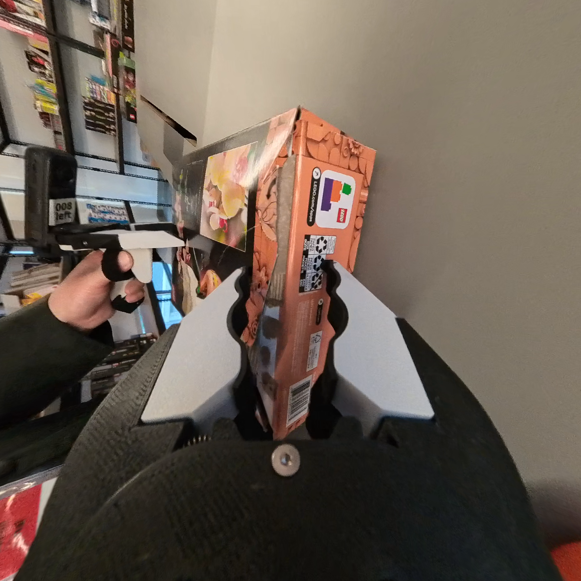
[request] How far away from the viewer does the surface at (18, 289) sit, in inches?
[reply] 67.5 inches
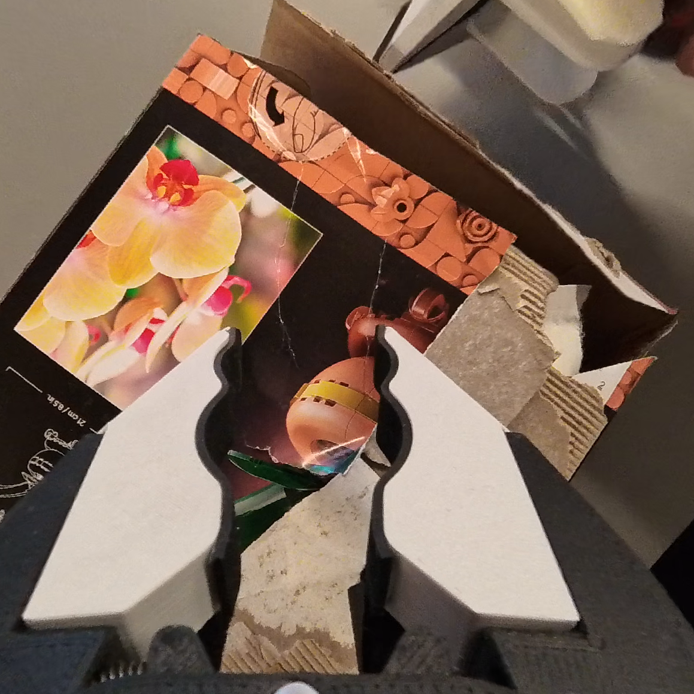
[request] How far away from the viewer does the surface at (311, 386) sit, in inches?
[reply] 5.9 inches
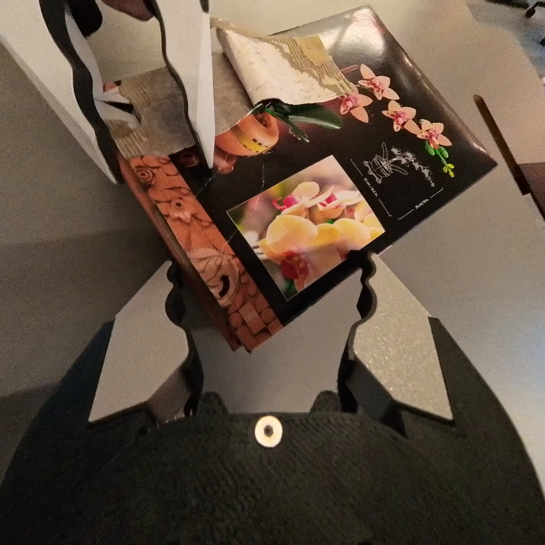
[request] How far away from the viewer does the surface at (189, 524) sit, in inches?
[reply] 1.5 inches
